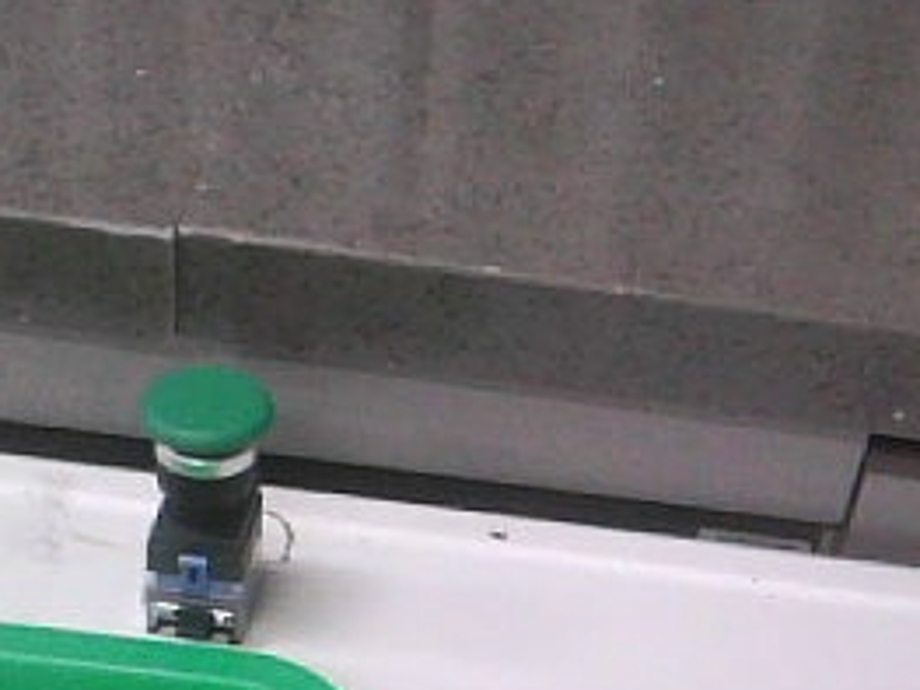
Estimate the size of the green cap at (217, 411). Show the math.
True size ≈ 3.6 cm
Opposite edges: (145, 411), (274, 411)
Size in pixels = 274 - 145 = 129 px
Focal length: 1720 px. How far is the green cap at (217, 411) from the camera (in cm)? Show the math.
Depth = focal length × true size / size in pixels = 1720 × 3.6 / 129 = 48.0 cm
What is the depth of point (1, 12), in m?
0.637
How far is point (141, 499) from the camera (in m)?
0.566
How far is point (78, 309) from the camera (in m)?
0.538
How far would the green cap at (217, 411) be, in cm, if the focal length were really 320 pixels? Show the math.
Depth = focal length × true size / size in pixels = 320 × 3.6 / 129 = 8.9 cm
